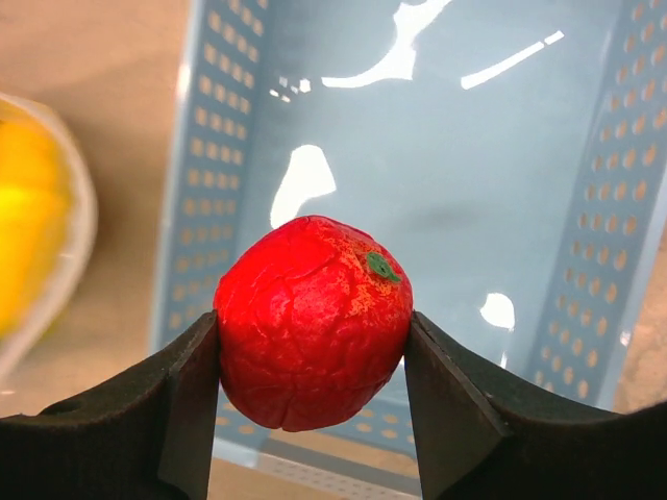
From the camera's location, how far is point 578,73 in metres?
0.25

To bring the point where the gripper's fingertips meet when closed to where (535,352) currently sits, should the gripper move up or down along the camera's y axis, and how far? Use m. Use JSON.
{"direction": "down", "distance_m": 0.032}

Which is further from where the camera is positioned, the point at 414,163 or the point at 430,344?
the point at 414,163

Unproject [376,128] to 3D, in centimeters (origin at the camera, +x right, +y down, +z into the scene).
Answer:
(2.6, -7.3, 27.4)

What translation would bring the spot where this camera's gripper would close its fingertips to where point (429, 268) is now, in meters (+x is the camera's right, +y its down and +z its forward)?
(0.064, -0.017, 0.129)

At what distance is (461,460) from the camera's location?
0.299ft

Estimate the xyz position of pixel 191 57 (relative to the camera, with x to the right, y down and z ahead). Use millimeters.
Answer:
(-64, -87, 203)

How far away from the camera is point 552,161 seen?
0.26 metres

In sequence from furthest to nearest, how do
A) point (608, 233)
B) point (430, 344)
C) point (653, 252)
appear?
point (608, 233) > point (653, 252) > point (430, 344)

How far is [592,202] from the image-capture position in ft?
0.77

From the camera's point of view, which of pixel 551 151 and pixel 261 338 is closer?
pixel 261 338

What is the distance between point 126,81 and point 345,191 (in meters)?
0.17

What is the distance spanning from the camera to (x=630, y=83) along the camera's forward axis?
0.713ft

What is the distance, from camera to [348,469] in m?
0.23

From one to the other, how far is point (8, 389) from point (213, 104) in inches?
11.18

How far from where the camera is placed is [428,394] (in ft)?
0.38

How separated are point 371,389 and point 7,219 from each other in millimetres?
190

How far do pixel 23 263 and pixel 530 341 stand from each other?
0.911 feet

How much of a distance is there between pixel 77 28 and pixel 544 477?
0.36 meters

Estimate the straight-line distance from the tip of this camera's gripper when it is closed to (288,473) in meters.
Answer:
0.12

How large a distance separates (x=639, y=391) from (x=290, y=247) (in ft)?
0.81

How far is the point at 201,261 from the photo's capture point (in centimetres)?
25.2

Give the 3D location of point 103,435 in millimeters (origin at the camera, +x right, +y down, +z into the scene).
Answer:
(-33, 27, 63)

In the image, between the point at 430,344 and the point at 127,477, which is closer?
the point at 127,477

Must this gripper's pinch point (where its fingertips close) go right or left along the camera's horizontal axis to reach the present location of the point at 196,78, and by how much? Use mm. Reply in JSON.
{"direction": "left", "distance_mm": 58}

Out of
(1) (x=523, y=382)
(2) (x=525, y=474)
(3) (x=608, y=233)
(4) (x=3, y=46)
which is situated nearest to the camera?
(2) (x=525, y=474)

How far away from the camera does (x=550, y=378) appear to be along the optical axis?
0.793 feet
